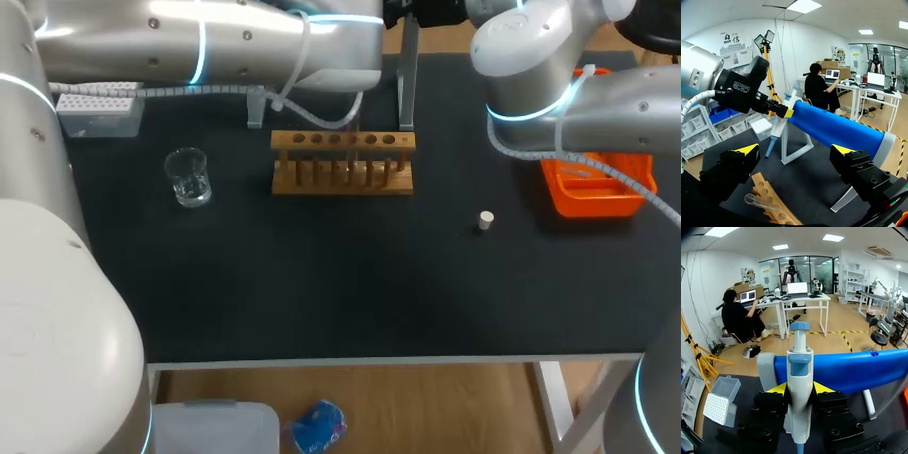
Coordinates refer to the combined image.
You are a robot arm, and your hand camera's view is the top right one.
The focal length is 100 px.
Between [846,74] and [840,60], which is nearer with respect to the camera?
[846,74]

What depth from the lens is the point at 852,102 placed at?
1.51m

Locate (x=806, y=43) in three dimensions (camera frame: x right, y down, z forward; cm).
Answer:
(36.2, -221.3, 257.6)

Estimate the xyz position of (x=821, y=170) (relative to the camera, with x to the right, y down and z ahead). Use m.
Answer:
(0.104, 0.221, 0.331)

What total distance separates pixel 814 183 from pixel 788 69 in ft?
8.73

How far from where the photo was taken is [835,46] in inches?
133.86

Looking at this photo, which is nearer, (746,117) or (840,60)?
(746,117)

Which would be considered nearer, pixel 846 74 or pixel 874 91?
pixel 874 91

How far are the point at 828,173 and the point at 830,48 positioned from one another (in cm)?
436.7

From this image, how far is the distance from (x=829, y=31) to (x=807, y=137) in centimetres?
462.6

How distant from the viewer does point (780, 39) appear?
2074 mm

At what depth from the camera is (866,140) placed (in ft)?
0.40

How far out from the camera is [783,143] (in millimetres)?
353

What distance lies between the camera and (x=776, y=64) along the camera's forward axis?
226.4 cm

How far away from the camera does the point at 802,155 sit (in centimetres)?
41.8

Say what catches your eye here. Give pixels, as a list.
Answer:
- clear test tube [755,200]
- test tube rack [774,203]

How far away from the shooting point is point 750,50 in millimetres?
1388

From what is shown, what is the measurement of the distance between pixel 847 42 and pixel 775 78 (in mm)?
4869
